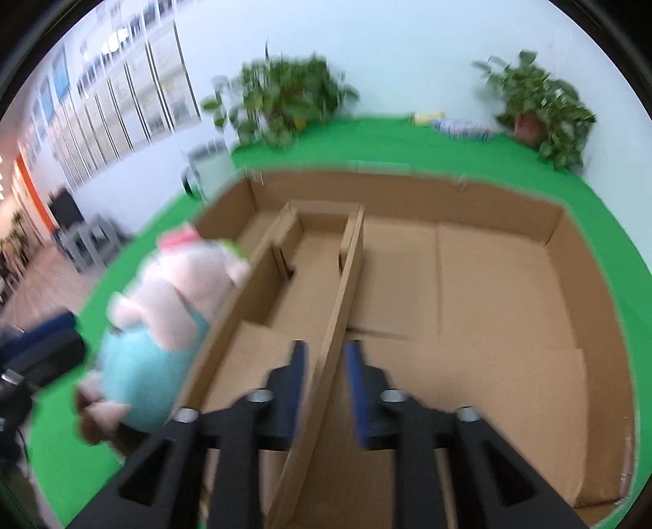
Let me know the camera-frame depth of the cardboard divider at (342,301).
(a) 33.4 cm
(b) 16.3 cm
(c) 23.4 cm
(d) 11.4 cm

b

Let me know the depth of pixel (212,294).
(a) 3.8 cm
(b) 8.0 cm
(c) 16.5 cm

c

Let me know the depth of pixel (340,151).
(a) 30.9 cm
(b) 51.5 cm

b

